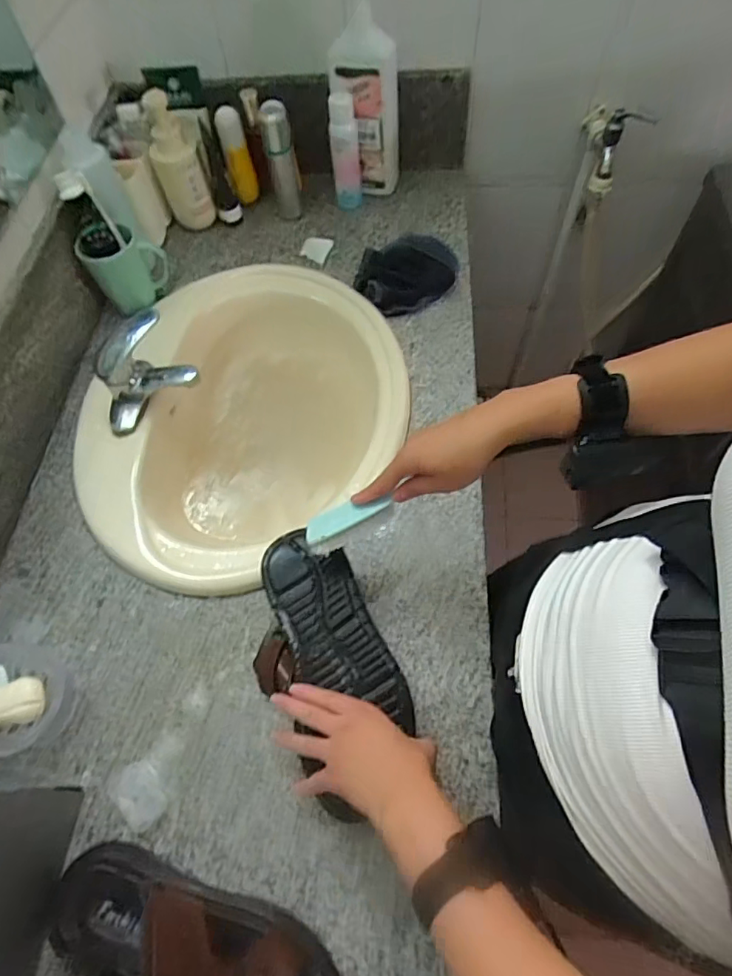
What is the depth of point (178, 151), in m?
0.84
